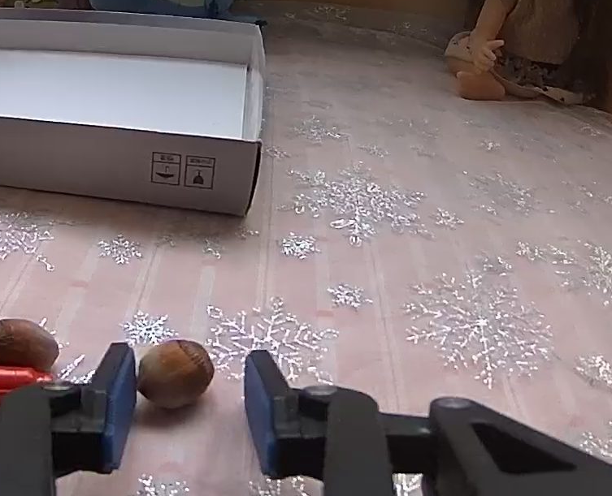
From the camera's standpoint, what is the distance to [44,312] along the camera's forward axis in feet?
0.61

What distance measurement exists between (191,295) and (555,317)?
147 mm

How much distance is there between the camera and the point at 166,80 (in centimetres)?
38.8

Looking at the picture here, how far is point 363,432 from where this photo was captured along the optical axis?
85 millimetres

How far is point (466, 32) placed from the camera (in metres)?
0.55

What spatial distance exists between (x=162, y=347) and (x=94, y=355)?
0.090 ft

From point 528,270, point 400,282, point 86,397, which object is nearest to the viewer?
point 86,397

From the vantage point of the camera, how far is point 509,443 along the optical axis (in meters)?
0.08

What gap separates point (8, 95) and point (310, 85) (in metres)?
0.21

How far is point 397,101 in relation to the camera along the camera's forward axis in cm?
43.1

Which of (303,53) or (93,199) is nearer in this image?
(93,199)

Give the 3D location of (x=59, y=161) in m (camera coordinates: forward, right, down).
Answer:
(0.238, -0.103, -0.036)

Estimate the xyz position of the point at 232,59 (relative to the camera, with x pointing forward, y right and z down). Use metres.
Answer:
(0.437, -0.053, -0.141)

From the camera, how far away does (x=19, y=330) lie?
0.16m

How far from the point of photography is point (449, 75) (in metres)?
0.54

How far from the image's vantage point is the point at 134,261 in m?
0.22

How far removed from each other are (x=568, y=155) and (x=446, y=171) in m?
0.13

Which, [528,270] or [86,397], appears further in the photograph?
[528,270]

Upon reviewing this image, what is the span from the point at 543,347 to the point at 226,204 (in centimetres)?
14.3

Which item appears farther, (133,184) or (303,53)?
(303,53)

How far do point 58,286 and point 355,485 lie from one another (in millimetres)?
159

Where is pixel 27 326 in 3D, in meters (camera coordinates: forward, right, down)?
(0.162, -0.080, 0.024)

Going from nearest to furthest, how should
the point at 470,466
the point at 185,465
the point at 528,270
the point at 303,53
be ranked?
the point at 470,466 < the point at 185,465 < the point at 528,270 < the point at 303,53
